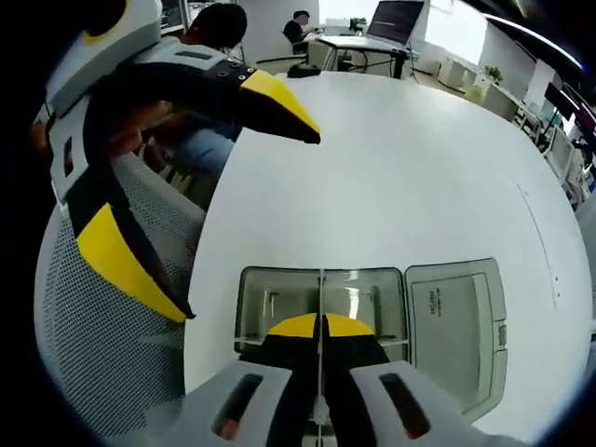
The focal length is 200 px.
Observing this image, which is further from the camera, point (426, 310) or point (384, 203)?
point (384, 203)

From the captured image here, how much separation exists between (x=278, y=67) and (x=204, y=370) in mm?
4257

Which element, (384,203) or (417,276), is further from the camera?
(384,203)

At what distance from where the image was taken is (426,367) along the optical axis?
0.351ft

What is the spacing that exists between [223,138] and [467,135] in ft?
2.67

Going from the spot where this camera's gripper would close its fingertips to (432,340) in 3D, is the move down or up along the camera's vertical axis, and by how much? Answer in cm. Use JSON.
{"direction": "down", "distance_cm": 3.4}

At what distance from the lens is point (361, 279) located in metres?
0.14

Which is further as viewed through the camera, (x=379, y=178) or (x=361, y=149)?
(x=361, y=149)

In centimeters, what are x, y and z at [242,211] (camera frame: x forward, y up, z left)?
(21.7, 1.8, 8.2)

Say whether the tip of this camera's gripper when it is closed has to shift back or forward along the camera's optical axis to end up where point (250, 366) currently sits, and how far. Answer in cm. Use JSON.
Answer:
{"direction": "back", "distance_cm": 7.3}

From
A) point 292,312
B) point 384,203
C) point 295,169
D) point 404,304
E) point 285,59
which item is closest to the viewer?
point 404,304

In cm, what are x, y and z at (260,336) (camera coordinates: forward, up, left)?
(14.5, -9.3, 4.5)

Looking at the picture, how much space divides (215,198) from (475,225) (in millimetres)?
348

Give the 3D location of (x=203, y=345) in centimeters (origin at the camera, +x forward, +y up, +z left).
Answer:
(14.3, -11.3, 10.6)

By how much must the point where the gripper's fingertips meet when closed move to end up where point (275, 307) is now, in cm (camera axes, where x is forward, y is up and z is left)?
(3.5, -1.6, 4.5)

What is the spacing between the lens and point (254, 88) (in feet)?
0.23

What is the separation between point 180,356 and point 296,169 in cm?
27.8

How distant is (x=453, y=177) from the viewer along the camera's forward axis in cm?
24.5

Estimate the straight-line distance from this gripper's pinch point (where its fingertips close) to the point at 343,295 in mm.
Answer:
42

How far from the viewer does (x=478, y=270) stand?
0.453 feet

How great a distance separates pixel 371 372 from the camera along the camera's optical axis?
51mm

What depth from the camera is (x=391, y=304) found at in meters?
0.14

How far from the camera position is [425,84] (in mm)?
2516

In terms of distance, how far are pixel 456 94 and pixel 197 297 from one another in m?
4.79

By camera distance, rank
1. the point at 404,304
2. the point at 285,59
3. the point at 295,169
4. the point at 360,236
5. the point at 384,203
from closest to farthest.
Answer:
the point at 404,304 → the point at 360,236 → the point at 384,203 → the point at 295,169 → the point at 285,59

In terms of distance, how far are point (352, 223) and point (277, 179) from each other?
108mm

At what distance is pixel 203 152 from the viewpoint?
61.9cm
